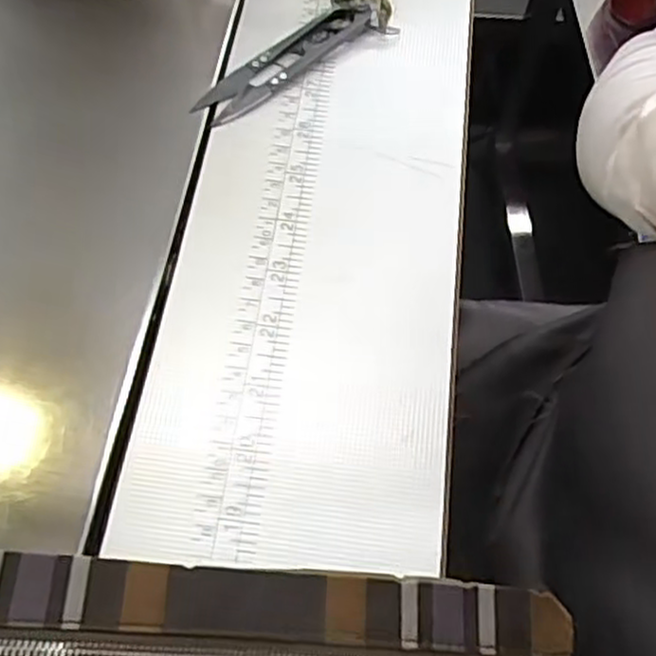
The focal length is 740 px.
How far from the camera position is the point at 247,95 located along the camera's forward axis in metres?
0.348

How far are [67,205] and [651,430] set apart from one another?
0.339m

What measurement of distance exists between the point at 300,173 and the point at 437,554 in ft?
0.561

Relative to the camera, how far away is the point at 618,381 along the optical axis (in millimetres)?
273

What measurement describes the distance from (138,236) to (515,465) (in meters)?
0.259

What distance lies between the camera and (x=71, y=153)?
1.385ft

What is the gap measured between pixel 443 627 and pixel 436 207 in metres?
0.171

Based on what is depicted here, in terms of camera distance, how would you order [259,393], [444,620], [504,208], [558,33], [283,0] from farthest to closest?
[504,208], [558,33], [283,0], [259,393], [444,620]

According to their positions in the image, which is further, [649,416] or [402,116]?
[402,116]

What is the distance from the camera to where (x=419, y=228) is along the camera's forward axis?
12.81 inches

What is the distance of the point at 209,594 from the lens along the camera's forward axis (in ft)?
0.838

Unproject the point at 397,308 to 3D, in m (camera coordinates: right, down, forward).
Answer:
(0.029, -0.008, 0.308)

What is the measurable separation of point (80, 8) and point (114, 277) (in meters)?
0.157

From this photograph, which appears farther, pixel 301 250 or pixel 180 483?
pixel 301 250

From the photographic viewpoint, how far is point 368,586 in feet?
0.863

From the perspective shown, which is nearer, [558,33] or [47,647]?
[47,647]

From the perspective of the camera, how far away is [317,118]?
0.343 m

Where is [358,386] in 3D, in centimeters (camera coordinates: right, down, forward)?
(1.2, 2.3, 29.6)

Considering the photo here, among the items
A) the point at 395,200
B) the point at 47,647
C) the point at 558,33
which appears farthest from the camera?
the point at 558,33

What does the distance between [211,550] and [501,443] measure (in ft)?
0.778

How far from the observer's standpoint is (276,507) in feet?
0.905

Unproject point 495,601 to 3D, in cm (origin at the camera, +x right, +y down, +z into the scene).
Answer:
(5.7, 9.3, 26.1)

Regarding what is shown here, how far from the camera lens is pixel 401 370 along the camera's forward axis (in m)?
0.298
